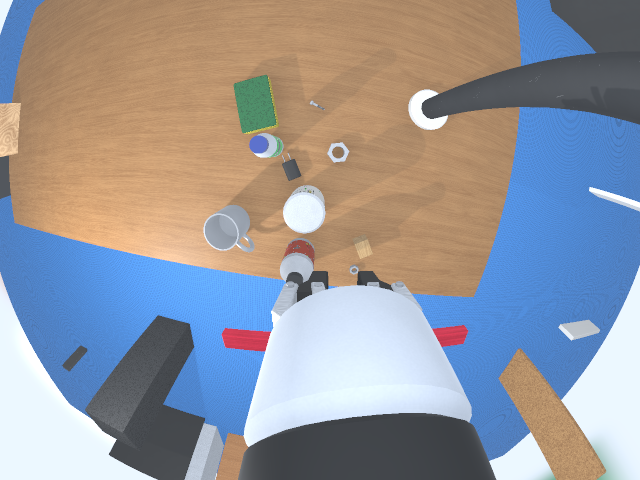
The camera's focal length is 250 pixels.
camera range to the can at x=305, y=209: 42.8 centimetres
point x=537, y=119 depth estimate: 96.5 centimetres
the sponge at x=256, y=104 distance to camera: 43.0 centimetres
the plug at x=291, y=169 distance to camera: 49.3 centimetres
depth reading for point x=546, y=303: 139.7 centimetres
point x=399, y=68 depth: 43.3 centimetres
